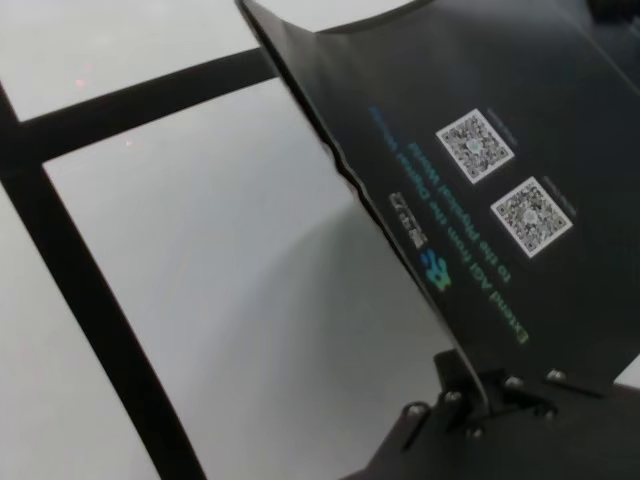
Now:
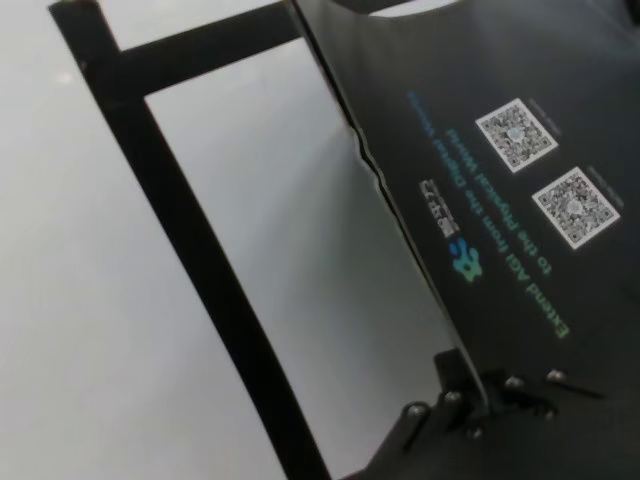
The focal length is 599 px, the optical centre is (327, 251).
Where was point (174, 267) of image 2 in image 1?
[68, 324]
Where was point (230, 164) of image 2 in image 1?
[127, 225]
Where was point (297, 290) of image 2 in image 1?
[191, 342]
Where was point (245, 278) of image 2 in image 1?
[139, 332]
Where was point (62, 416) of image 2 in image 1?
out of view
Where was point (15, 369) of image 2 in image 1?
out of view
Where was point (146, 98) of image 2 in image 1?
[43, 165]
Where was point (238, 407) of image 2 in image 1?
[129, 456]
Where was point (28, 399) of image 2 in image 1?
out of view
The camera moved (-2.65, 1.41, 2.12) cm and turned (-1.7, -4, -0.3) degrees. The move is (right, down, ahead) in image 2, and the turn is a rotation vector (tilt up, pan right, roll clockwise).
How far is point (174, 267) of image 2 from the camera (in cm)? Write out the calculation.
Match in image 1: (68, 324)
Lens distortion: small
Without the rotation = (68, 324) rotated by (1.7, 4, 0.3) degrees = (117, 303)
Disparity in x = 117 - 174 = -57 px
Pixels from centre = 117 - 327 = -210 px
Depth = (focal length * move right - pixels from centre * move ahead) / disparity = (599 * (-2.65) - (-210) * 2.12) / (-57) = (-1587.35 - (-445.2)) / (-57) = -1142.15 / (-57) = 20.0 cm
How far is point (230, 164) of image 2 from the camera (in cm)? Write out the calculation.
Match in image 1: (127, 225)
Lens distortion: small
Without the rotation = (127, 225) rotated by (1.7, 4, 0.3) degrees = (172, 207)
Disparity in x = 172 - 230 = -58 px
Pixels from centre = 172 - 327 = -155 px
Depth = (focal length * move right - pixels from centre * move ahead) / disparity = (599 * (-2.65) - (-155) * 2.12) / (-58) = (-1587.35 - (-328.6)) / (-58) = -1258.75 / (-58) = 21.7 cm
